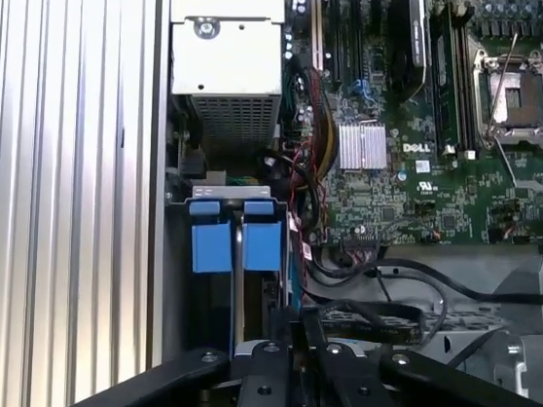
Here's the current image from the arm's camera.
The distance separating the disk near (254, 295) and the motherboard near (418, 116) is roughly 0.258 m.
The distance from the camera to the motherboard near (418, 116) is 0.374 m.
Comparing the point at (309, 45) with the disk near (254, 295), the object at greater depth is the point at (309, 45).
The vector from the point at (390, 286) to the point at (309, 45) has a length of 0.242 m.
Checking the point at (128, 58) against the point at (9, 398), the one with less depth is the point at (9, 398).
